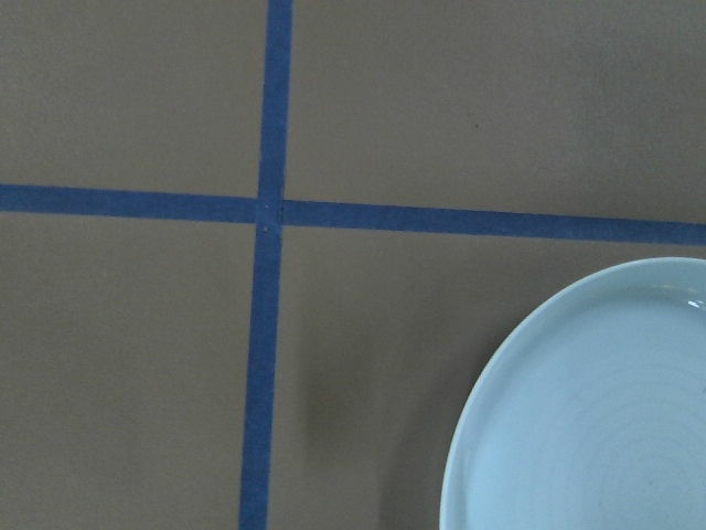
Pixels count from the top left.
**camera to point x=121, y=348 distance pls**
Maybe 7.4 inches.

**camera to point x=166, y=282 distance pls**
Maybe 7.6 inches.

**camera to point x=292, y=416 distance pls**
Maybe 7.7 inches.

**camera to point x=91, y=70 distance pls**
Maybe 7.8 inches.

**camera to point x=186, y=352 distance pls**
Maybe 7.5 inches.

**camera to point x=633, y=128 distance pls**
Maybe 8.9 inches.

